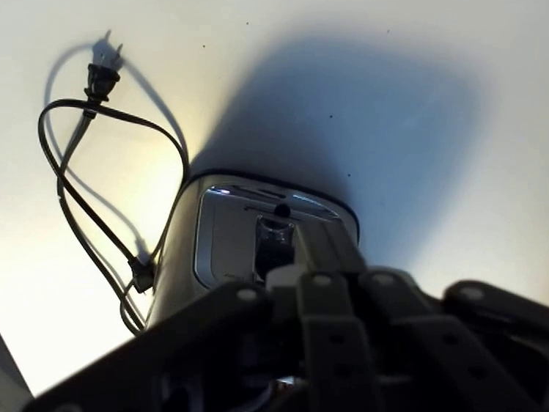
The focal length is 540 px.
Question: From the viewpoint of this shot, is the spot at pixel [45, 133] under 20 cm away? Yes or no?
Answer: No.

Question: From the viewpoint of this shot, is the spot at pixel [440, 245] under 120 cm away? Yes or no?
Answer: Yes.

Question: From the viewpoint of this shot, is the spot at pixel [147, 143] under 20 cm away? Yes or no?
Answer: No.

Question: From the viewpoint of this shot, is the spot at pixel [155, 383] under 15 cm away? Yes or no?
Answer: Yes.

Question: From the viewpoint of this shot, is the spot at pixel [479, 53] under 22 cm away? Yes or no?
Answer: No.

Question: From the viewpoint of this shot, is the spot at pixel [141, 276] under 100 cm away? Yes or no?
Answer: Yes.

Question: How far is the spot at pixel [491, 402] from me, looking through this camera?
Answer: Approx. 8.4 cm.

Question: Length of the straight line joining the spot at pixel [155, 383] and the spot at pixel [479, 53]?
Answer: Approx. 43.0 cm.

